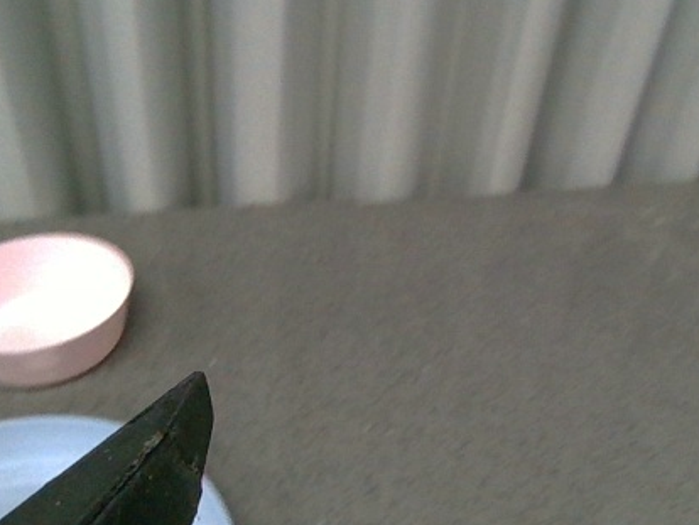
pixel 125,350 or pixel 363,134 in front ... pixel 125,350
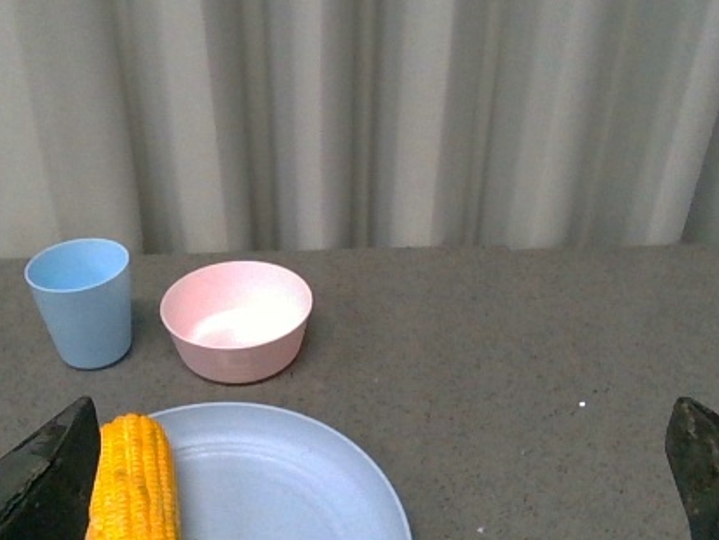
pixel 510,21 or pixel 284,521 in front ... pixel 284,521
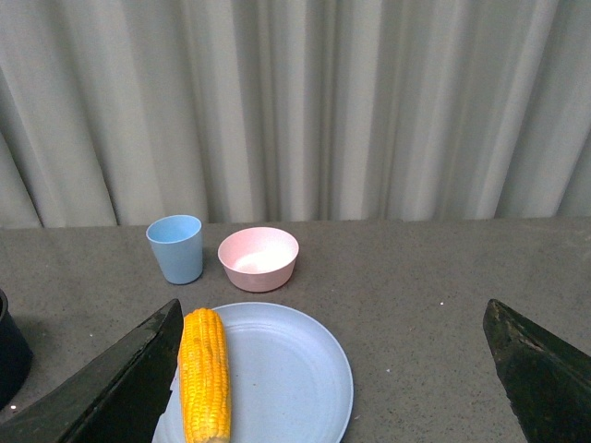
pixel 572,377 or pixel 565,299 in front ... pixel 572,377
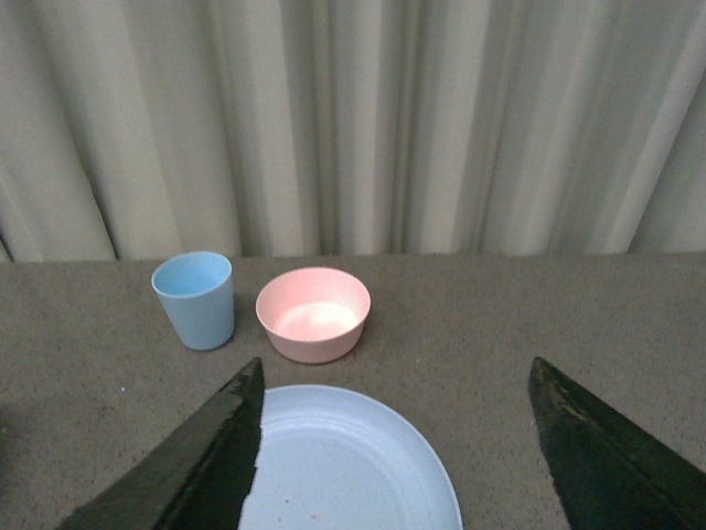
pixel 365,342 or pixel 137,284 in front ... pixel 365,342
